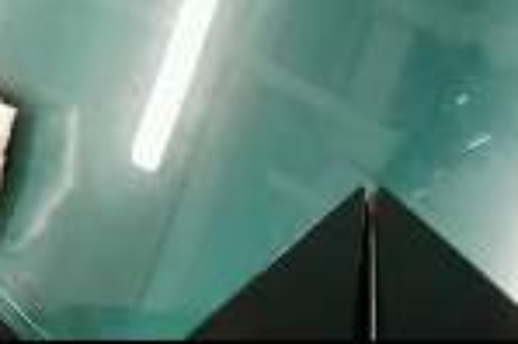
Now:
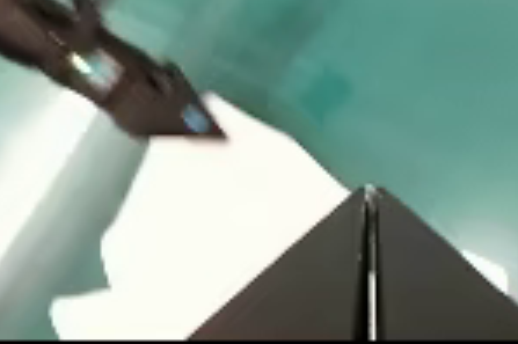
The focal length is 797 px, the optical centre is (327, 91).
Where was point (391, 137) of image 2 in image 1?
out of view
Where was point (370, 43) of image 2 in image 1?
out of view
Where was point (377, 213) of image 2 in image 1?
on the gripper
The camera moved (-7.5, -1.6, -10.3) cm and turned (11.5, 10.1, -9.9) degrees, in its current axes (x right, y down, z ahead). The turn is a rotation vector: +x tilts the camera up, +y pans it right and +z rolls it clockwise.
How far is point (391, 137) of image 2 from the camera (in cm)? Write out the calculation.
Same point in image 1: out of view, so can't triangulate
Estimated depth ≈ 63.2 cm
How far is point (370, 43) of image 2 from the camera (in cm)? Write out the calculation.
Same point in image 1: out of view, so can't triangulate
Estimated depth ≈ 68.2 cm
